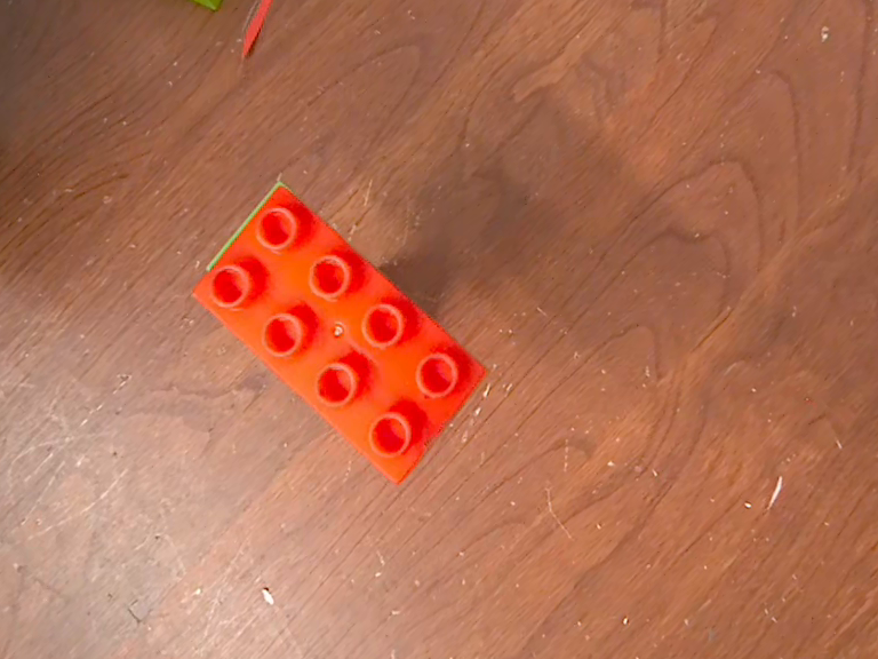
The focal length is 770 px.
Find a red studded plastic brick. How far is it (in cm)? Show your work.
Position in the image: (298, 296)
Opposite edges: (236, 239), (442, 428)
Size in the image = √((442 − 236)² + (428 − 239)²) = 280 px
Real size ≈ 6.2 cm
Depth = focal length × real size / size in the image = 770 × 6.2 / 280 = 17.1 cm
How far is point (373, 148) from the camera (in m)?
0.316
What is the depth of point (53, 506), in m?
0.300
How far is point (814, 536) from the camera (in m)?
0.300
